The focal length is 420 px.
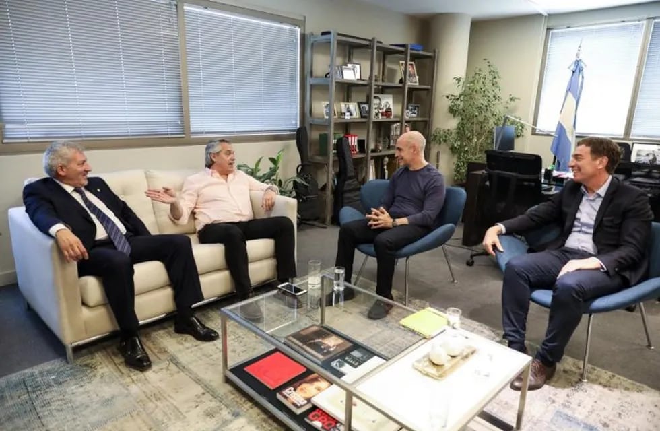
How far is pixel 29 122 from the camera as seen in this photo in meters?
2.87

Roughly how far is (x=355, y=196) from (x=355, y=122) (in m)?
1.10

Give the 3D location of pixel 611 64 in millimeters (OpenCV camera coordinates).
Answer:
(3374, -1814, 5004)

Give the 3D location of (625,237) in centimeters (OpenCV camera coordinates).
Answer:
(144, 11, 202)

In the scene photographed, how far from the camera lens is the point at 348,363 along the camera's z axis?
1695 mm

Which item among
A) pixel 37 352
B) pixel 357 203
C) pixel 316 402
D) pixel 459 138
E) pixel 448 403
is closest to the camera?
pixel 448 403

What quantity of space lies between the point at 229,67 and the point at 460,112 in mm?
3179

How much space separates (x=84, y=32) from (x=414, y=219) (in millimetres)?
2673

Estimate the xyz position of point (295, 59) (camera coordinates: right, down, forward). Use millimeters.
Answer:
(-369, -1658, 4434)

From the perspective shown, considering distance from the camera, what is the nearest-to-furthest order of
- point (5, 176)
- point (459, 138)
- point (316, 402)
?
1. point (316, 402)
2. point (5, 176)
3. point (459, 138)

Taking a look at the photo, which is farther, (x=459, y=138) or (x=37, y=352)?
(x=459, y=138)

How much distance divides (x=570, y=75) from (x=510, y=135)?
100 cm

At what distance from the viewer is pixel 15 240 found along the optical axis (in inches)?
91.1

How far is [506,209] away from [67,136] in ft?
11.2

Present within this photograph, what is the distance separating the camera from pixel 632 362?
2174 millimetres

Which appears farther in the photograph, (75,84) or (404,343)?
(75,84)

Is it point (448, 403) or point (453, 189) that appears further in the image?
point (453, 189)

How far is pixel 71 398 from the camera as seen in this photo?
179 centimetres

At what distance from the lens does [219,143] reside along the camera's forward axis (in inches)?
110

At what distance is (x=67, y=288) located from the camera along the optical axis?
6.30 ft

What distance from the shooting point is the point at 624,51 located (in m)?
4.90

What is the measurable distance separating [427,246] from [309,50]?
111 inches

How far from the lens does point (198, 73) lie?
3.71 metres
